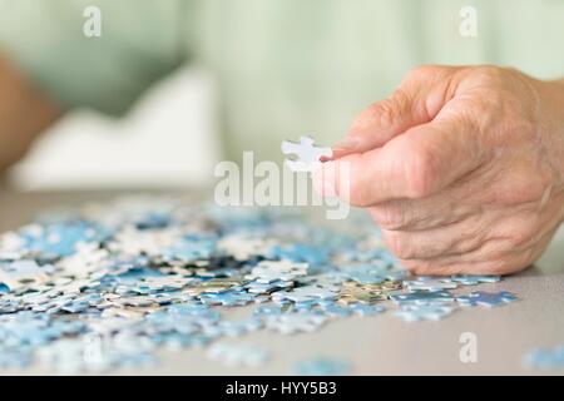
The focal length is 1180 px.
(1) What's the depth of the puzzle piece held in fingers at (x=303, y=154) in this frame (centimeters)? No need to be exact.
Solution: 46 centimeters
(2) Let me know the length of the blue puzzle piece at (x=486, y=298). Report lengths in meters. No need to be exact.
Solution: 0.02 meters
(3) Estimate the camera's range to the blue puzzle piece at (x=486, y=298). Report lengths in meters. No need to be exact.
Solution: 0.45 meters
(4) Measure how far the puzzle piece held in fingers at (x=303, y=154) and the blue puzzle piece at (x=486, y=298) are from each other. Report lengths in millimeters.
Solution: 89 millimeters
